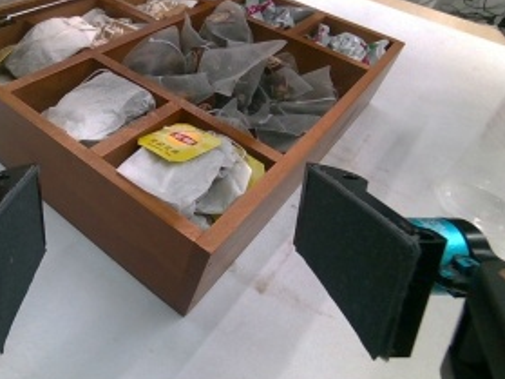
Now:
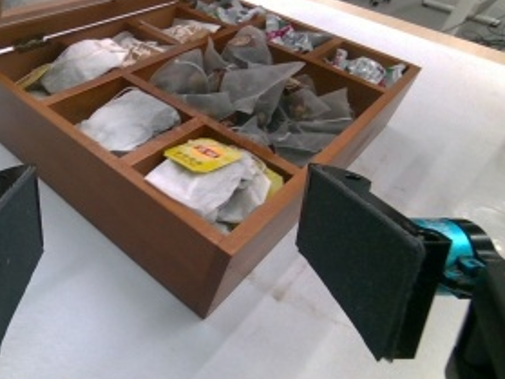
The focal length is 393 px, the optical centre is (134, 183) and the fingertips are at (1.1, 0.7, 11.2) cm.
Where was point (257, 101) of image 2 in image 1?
[237, 82]
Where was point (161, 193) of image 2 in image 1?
[135, 185]
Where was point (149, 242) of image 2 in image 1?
[124, 237]
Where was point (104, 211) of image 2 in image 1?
[75, 204]
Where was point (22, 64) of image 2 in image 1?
out of view
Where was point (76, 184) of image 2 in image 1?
[45, 176]
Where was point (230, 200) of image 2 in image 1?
[209, 191]
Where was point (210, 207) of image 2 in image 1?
[188, 200]
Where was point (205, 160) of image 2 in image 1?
[182, 148]
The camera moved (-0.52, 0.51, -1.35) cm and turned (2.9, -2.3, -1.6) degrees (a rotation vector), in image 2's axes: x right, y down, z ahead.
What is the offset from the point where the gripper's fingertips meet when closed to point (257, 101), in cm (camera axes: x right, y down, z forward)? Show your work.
In image 1: (237, 82)
Lens distortion: small
With the camera's turn undone = (237, 82) rotated by (-2.9, 2.3, 1.6) degrees = (255, 105)
Disparity in y = 105 − 101 = 4 px, too small to triangulate
Depth ≈ 23.6 cm
Right of the camera = (x − centre x) × depth / focal length = (257 − 134) × 23.6 / 393 = 7.4 cm
Down from the camera = (y − centre y) × depth / focal length = (101 − 183) × 23.6 / 393 = -4.9 cm
Offset = (right, down, depth) − fingertips = (7.4, -4.9, 23.6) − (1.1, 0.7, 11.2) = (6.3, -5.6, 12.4) cm
Would closing now pinch that exact spot? no
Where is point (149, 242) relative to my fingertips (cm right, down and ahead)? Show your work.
In image 1: (124, 237)
Lens distortion: small, but the parallax is too slight for a reliable depth
Depth ≈ 18.5 cm
Right of the camera = (x − centre x) × depth / focal length = (149 − 134) × 18.5 / 393 = 0.7 cm
Down from the camera = (y − centre y) × depth / focal length = (242 − 183) × 18.5 / 393 = 2.8 cm
Offset = (right, down, depth) − fingertips = (0.7, 2.8, 18.5) − (1.1, 0.7, 11.2) = (-0.4, 2.1, 7.3) cm
Would closing now pinch that exact spot? no
